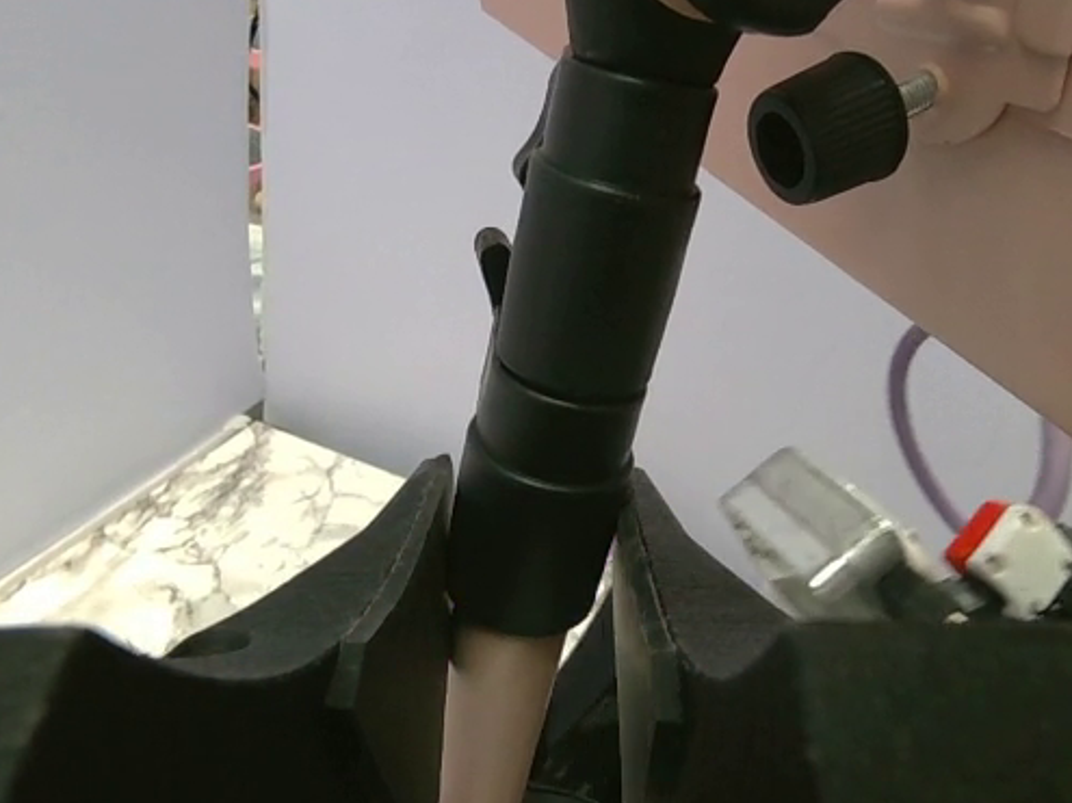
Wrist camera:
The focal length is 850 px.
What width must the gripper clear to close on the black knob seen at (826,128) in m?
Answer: 0.019
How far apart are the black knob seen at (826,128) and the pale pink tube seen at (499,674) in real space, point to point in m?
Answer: 0.095
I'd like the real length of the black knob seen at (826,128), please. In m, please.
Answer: 0.027
